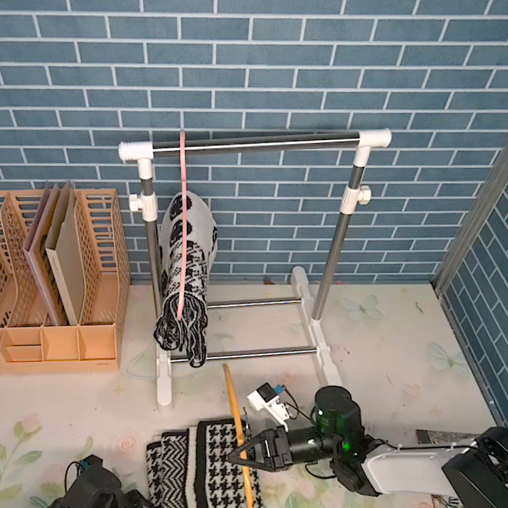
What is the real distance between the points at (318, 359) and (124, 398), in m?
0.445
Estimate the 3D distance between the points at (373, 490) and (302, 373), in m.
0.404
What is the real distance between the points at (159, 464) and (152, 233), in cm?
43.9
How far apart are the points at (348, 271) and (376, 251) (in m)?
0.090
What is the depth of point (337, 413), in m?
0.696
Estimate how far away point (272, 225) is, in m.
1.126
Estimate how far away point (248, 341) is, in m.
1.111
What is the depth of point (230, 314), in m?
1.160
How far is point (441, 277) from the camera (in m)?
1.242
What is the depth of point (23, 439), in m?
0.947
